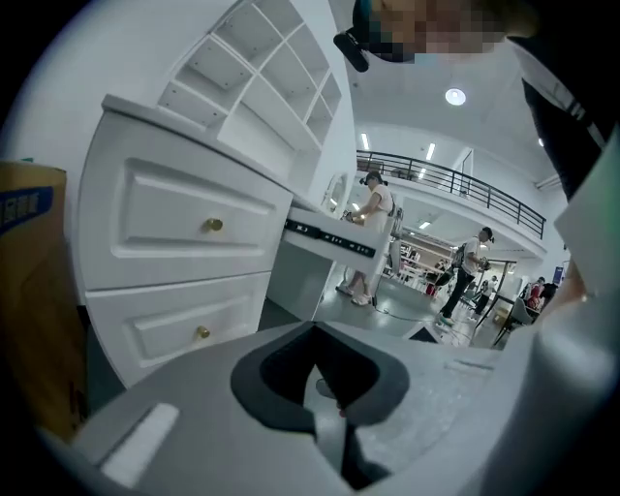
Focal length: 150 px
whats closer to the camera the point at (280,251) or the closed drawers at (183,218)
A. the point at (280,251)
B. the closed drawers at (183,218)
-> B.
what is distance of the point at (294,188) to the camera
A. 1.252 metres
B. 0.665 metres
C. 2.356 metres
D. 0.354 metres
-> D.
Give me the range from the camera to the point at (288,121).
A. 0.675 metres
B. 1.700 metres
C. 1.071 metres
D. 0.425 metres
-> A.
What's the depth to the point at (262,147)?
A. 1.533 metres
B. 0.775 metres
-> B.
Relative to the camera, is the point at (215,269) nearer than the point at (362,172)?
A. No
B. Yes
-> B.
